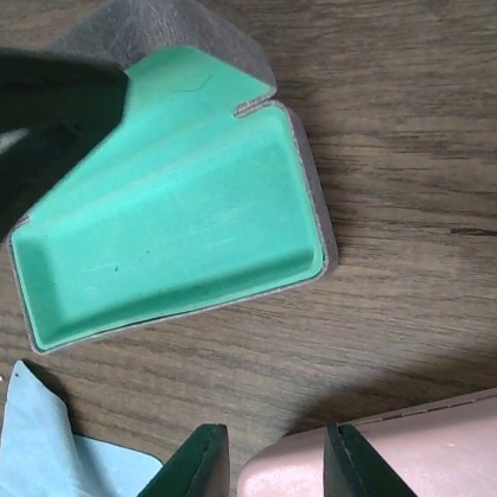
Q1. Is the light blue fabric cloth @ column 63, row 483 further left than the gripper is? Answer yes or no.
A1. Yes.

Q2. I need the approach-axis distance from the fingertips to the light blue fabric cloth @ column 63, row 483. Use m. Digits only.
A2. 0.111

